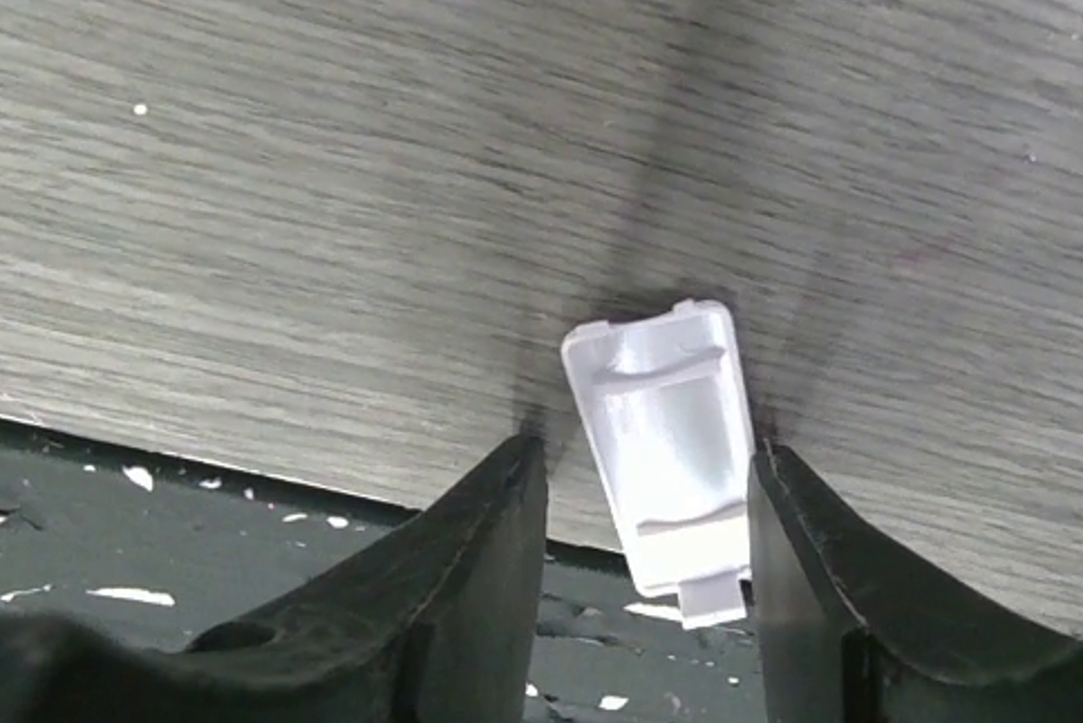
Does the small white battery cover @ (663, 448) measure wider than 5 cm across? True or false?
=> False
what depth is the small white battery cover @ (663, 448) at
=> ~14.4 cm
